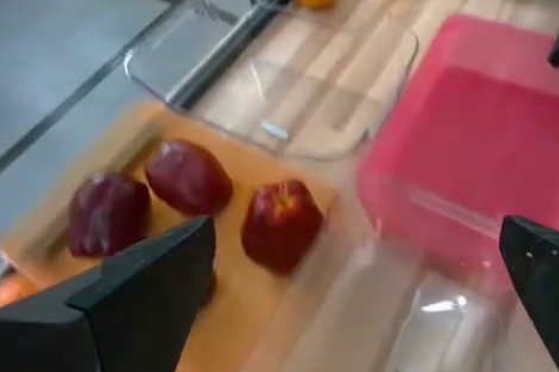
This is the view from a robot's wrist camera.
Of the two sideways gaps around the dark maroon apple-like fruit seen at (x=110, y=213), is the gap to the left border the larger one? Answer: No.
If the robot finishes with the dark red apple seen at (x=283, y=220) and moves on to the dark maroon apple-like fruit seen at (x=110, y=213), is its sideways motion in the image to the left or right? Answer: Left.
